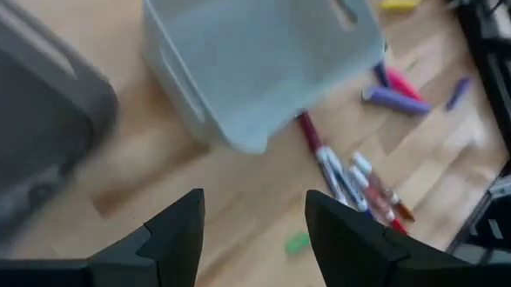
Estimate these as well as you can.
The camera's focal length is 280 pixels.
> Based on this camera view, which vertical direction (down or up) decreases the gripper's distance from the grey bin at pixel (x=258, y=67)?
Up
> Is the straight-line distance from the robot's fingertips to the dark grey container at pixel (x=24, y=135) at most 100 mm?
No
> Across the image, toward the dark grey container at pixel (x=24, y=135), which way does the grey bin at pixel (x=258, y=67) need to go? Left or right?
Left
